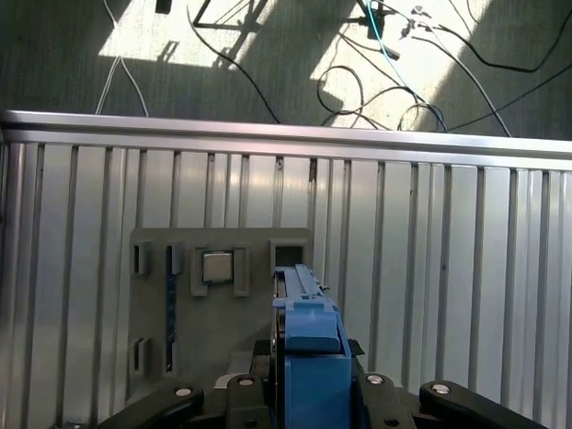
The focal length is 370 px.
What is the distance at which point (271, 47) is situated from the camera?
1280 mm

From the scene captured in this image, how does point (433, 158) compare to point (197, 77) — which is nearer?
point (433, 158)

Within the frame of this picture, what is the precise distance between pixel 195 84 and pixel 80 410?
1.098 metres

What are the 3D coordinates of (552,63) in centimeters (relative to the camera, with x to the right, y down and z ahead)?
(96.7, -54.9, 132.8)

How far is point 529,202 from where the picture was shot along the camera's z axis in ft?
1.440

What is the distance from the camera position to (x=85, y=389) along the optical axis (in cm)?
41.3

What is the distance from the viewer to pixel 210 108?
126.9 cm

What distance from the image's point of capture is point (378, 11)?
127.6 centimetres

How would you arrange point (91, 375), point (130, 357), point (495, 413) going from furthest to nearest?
1. point (91, 375)
2. point (130, 357)
3. point (495, 413)

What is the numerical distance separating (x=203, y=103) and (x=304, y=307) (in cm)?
124.4

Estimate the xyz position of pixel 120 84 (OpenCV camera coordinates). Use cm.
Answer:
(-58.2, -45.7, 126.3)

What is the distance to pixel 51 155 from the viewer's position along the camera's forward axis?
0.420 meters

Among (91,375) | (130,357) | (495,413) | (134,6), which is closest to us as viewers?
(495,413)

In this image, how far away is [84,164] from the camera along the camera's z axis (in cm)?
42.1

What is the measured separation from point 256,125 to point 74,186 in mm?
225

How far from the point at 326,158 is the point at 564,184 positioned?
0.290m

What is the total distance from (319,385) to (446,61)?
1450 mm

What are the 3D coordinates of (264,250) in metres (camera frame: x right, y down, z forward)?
(-0.024, 0.041, 0.413)

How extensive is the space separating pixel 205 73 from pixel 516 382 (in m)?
1.222

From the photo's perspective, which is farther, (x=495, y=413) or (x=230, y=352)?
(x=230, y=352)

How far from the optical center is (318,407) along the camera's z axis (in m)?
0.114

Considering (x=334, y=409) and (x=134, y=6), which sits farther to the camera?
(x=134, y=6)

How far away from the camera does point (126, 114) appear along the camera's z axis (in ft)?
4.137
